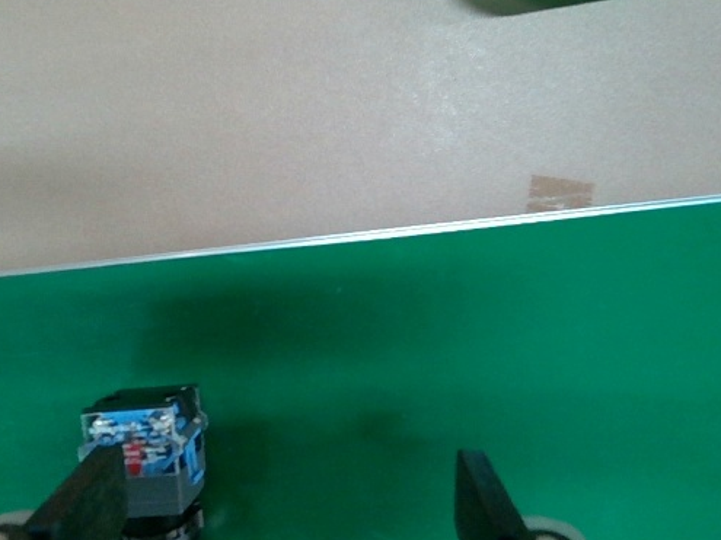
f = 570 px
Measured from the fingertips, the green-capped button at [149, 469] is 4.2 centimeters away.
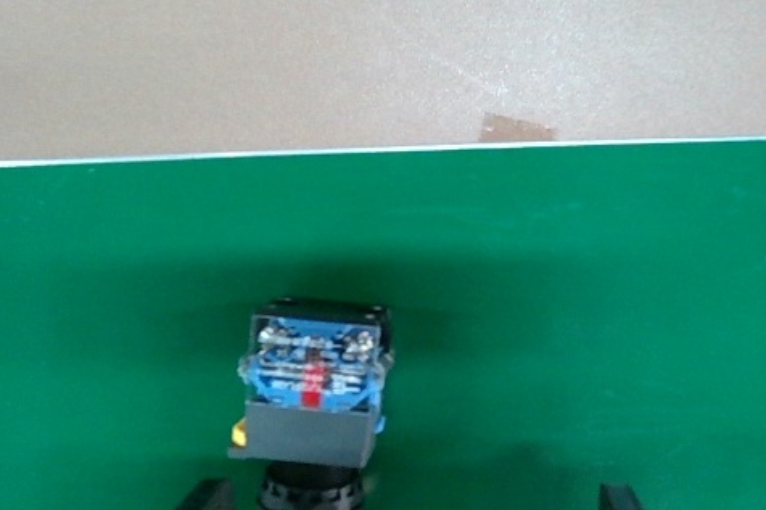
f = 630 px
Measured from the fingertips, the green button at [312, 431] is 3.5 centimeters away.
